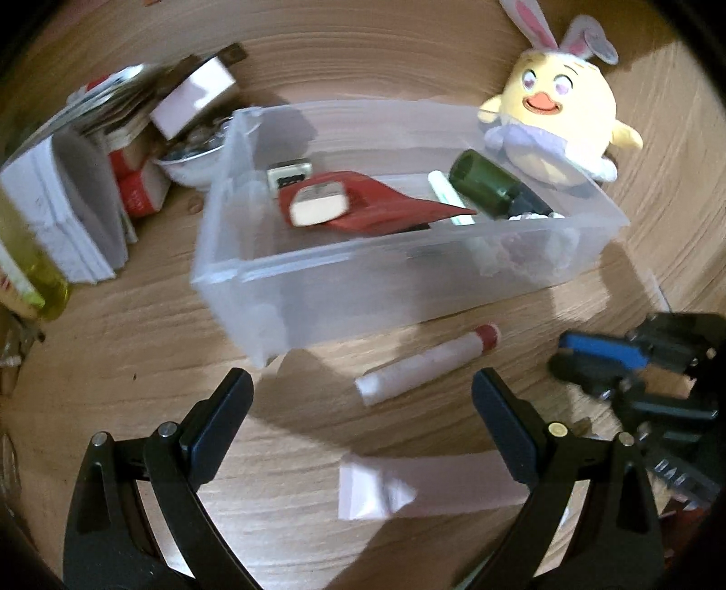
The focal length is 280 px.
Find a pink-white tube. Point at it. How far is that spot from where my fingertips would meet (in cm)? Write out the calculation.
Where the fingertips would meet: pixel (362, 366), depth ≈ 13.1 cm
Pink-white tube: pixel (394, 380), depth ≈ 12.4 cm
Ahead = object depth - fingertip depth = 12.4 - 13.1 = -0.7 cm
Right of the fingertips ≈ 1.5 cm
Down from the fingertips ≈ 0.5 cm
Straight-line distance = sqrt(ahead^2 + right^2 + down^2) = sqrt((-0.7)^2 + 1.5^2 + 0.5^2) = 1.7 cm
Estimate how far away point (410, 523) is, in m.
0.095
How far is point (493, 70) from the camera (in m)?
0.248
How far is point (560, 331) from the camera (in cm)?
15.8
